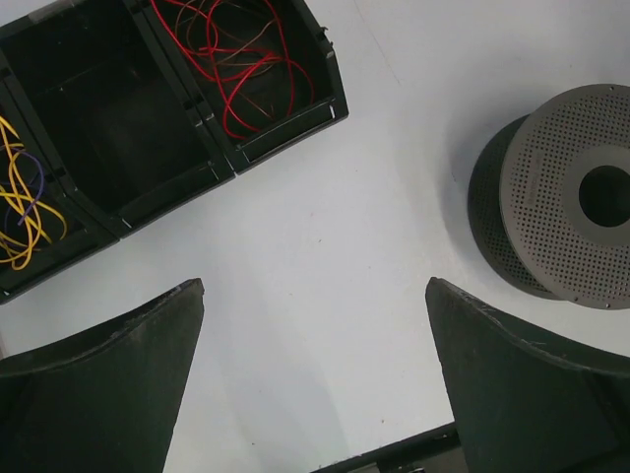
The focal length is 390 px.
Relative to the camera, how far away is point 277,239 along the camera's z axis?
0.386 metres

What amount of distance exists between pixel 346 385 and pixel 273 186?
213 millimetres

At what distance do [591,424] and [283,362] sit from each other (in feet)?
1.129

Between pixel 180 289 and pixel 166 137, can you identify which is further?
pixel 166 137

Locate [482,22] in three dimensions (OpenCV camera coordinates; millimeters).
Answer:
(175, -231, 406)

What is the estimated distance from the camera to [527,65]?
40.7 cm

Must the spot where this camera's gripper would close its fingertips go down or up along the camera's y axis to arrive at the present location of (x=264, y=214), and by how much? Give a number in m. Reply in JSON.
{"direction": "up", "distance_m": 0.043}

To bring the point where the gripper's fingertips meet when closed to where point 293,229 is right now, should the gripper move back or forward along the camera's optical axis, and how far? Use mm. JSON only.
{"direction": "forward", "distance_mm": 238}

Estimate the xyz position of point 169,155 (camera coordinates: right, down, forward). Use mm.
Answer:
(-147, -84, 380)

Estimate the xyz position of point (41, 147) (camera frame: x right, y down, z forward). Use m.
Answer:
(-0.216, -0.072, 0.298)

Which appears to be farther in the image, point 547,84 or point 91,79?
point 547,84

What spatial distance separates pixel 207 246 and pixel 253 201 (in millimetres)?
64

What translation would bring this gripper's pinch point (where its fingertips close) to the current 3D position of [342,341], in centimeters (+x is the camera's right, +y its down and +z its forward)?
(2.6, 8.4, 23.7)

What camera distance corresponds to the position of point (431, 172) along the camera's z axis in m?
0.397

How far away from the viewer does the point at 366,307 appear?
38.9 cm

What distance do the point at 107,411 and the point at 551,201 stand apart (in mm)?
361

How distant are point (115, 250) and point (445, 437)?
381 mm

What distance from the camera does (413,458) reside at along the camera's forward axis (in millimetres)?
381

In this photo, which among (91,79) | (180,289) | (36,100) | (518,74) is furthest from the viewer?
(518,74)

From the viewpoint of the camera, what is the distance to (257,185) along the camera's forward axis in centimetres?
38.6

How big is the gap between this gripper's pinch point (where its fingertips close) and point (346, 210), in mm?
248

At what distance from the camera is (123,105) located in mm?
380

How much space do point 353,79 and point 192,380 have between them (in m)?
0.344

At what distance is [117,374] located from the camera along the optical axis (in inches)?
3.37

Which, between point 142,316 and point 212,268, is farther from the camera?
point 212,268

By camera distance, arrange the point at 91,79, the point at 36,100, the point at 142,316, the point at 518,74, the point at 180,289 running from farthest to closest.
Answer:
1. the point at 518,74
2. the point at 91,79
3. the point at 36,100
4. the point at 180,289
5. the point at 142,316

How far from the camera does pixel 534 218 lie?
332mm
